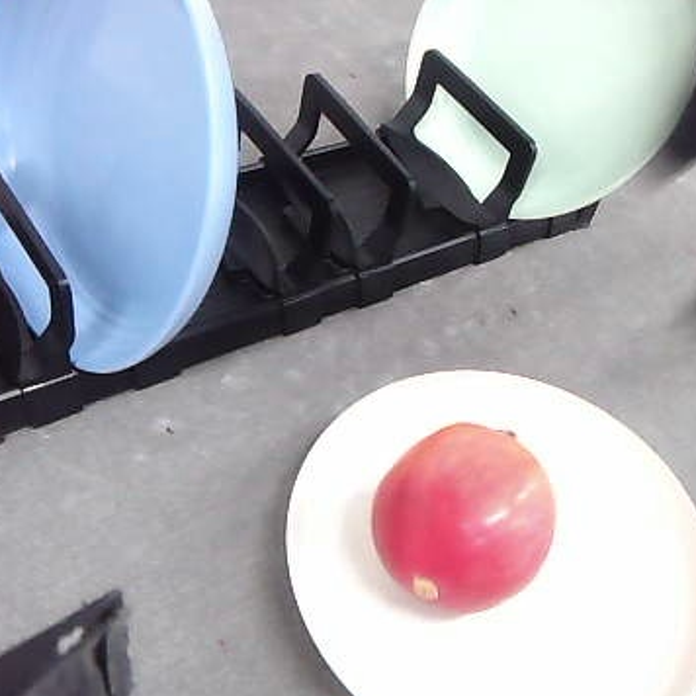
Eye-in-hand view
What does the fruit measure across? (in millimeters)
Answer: ~79mm
